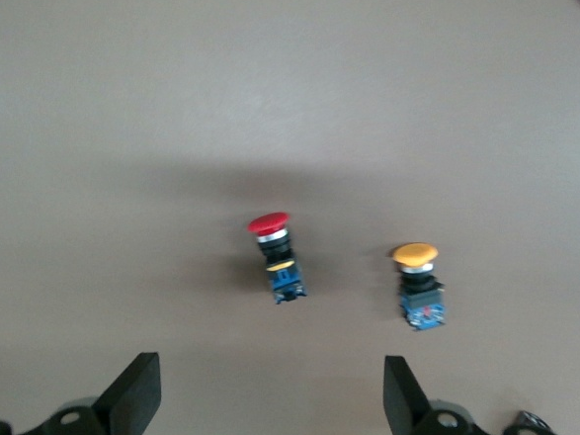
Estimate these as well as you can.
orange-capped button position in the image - (417,285)
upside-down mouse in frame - 0
